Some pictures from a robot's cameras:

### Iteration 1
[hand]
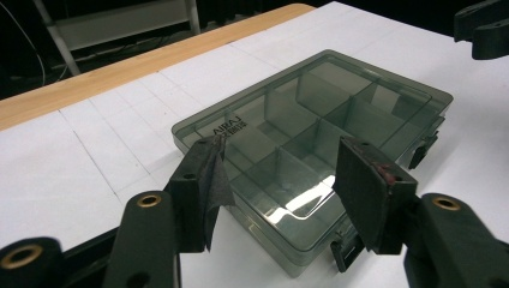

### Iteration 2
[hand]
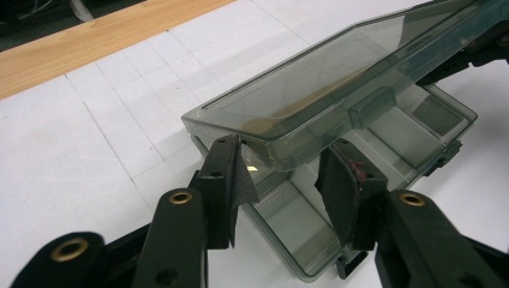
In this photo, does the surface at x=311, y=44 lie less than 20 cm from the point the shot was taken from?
No
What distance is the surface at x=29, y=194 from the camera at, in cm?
Seen from the camera, the surface at x=29, y=194 lies at a depth of 20.6 cm.
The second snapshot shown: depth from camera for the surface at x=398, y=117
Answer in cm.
Seen from the camera, the surface at x=398, y=117 lies at a depth of 21.4 cm.
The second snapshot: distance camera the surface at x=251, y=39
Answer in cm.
The surface at x=251, y=39 has a depth from the camera of 31.1 cm.
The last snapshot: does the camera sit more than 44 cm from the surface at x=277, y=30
No
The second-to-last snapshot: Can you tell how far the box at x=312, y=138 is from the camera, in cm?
Judging by eye, the box at x=312, y=138 is 21.7 cm from the camera.
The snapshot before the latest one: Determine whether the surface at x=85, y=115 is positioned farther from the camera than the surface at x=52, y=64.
No
